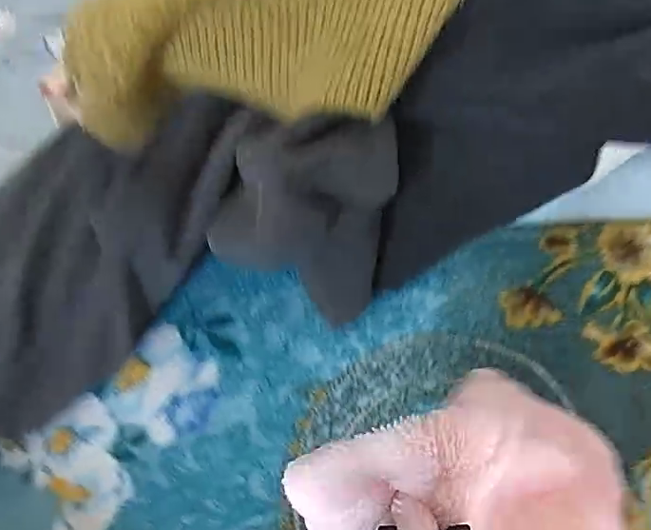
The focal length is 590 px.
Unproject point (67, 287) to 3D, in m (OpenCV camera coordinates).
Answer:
(-0.174, 0.008, 0.366)

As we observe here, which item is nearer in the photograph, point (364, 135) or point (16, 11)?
point (364, 135)

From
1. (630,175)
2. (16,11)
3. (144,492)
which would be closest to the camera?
(630,175)

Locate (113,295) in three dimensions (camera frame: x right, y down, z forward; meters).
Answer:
(-0.133, 0.014, 0.349)

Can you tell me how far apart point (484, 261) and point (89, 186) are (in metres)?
0.258

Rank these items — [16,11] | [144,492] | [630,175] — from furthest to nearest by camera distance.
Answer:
1. [16,11]
2. [144,492]
3. [630,175]

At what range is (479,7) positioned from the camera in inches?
10.30

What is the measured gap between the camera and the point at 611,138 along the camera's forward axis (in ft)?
0.800

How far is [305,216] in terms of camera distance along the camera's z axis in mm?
268

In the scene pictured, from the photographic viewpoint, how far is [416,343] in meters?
0.294

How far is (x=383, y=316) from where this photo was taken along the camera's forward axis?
310 mm

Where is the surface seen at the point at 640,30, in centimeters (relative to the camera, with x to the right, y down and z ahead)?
(14.5, -12.3, 24.0)

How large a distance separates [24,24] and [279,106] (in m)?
0.604

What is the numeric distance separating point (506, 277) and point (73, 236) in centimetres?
27.3

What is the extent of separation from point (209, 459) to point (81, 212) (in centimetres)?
18.6

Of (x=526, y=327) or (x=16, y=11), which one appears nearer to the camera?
(x=526, y=327)

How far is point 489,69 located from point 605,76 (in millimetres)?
55

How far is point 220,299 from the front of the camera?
1.193 feet

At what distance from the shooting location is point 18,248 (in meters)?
0.381

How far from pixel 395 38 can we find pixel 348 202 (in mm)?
80

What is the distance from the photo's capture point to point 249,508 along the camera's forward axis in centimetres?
27.9

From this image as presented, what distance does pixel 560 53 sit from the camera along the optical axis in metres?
0.251

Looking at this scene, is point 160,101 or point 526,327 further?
point 160,101
